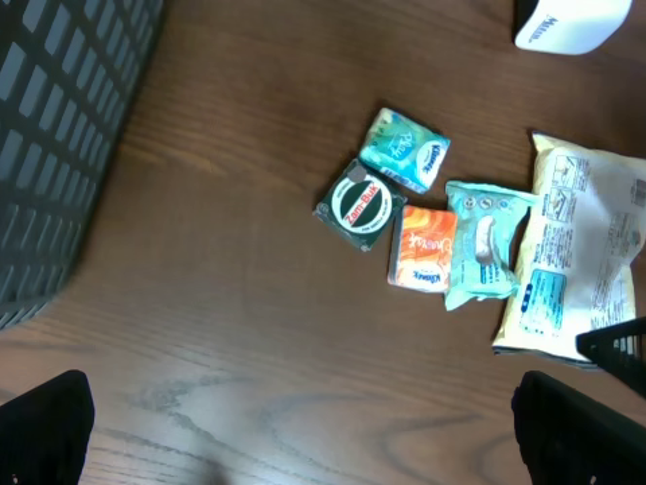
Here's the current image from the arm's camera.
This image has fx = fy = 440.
(1) Distance the end effector must still advance to come level with the green packet at x=360, y=206 (centimeters)? Round it.
Solution: 31 cm
(2) need to line the fingers up with the green packet at x=360, y=206, which way, left or right?
Solution: right
